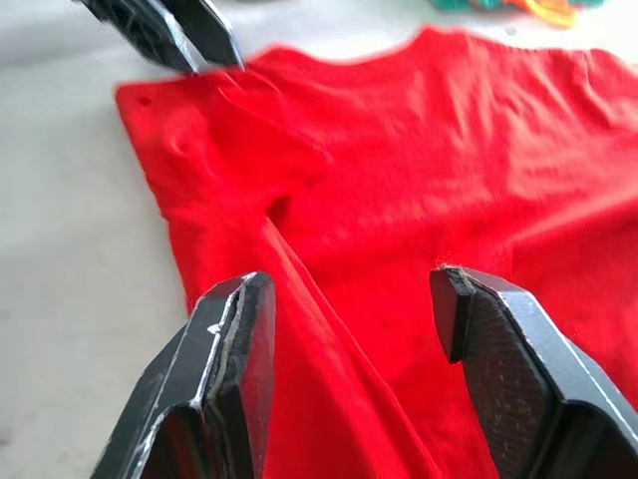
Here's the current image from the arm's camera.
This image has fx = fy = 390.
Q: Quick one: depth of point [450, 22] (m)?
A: 0.264 metres.
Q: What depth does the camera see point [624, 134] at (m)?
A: 0.204 metres.
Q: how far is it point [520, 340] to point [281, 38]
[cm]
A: 25.1 centimetres.
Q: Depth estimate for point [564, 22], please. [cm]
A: 25.9 centimetres.
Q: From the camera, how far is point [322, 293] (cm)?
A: 15.8 centimetres.
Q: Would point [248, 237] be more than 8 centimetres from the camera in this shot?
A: Yes.
